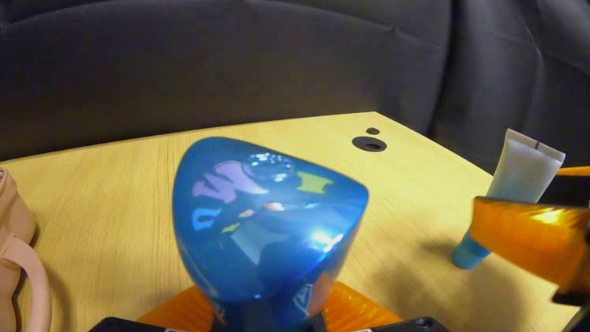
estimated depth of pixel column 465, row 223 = 23.6 cm.
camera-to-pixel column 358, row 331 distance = 7.2 cm.
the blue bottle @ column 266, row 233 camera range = 6.0 cm.
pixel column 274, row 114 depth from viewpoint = 36.8 cm.
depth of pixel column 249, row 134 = 34.3 cm.
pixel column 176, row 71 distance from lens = 26.3 cm.
